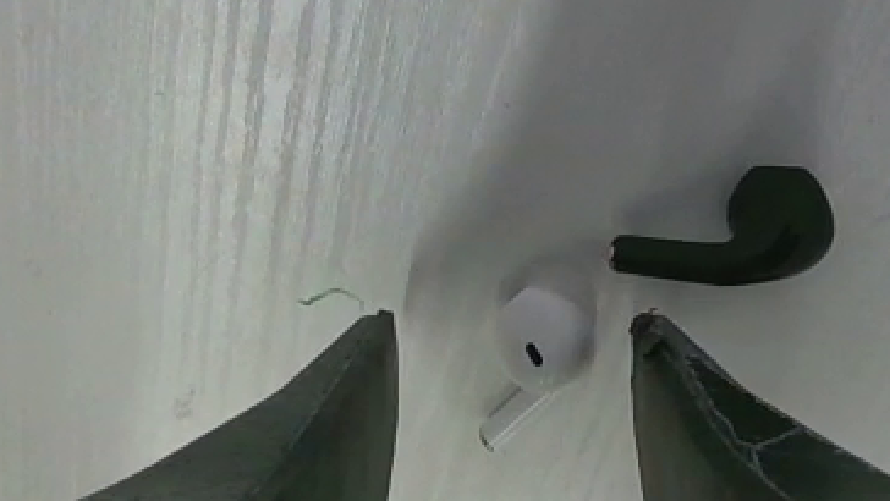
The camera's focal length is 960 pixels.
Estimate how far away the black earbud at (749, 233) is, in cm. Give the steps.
Physical size ≈ 2.5 cm
Opposite edges: (665, 277), (824, 195)
Size in pixels = √((824 − 665)² + (277 − 195)²) = 179 px
Depth = focal length × physical size / size in pixels = 960 × 2.5 / 179 = 13.4 cm
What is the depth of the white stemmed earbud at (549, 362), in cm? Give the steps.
Physical size ≈ 1.4 cm
Opposite edges: (501, 355), (583, 368)
Size in pixels = √((583 − 501)² + (368 − 355)²) = 83 px
Depth = focal length × physical size / size in pixels = 960 × 1.4 / 83 = 16.2 cm
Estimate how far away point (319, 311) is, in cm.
16.0
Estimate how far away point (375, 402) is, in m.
0.123
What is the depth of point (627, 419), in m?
0.162
